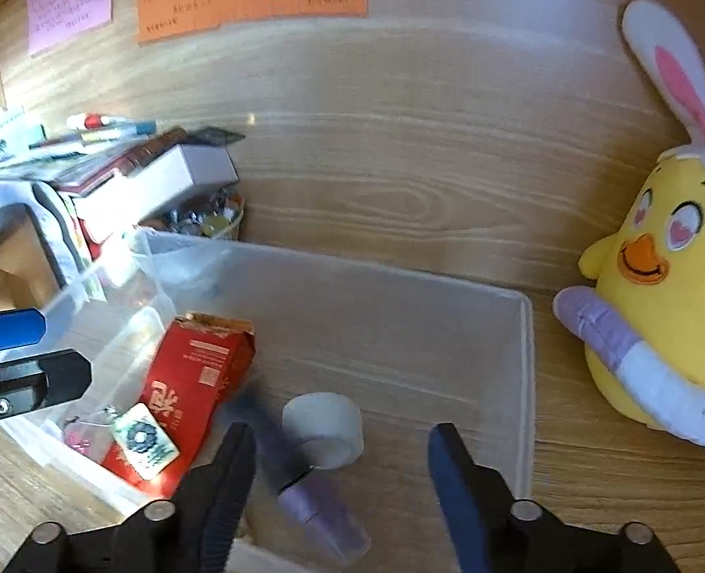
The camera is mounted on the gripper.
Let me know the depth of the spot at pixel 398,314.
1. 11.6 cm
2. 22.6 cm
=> 2. 22.6 cm
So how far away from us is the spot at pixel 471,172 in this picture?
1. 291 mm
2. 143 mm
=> 1. 291 mm
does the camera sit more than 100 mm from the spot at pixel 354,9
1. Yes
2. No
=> 1. Yes
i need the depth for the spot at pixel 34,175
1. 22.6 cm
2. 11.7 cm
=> 1. 22.6 cm
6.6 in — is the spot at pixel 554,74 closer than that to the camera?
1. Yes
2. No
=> 2. No
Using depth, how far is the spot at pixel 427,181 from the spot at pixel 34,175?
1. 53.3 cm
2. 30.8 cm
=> 2. 30.8 cm
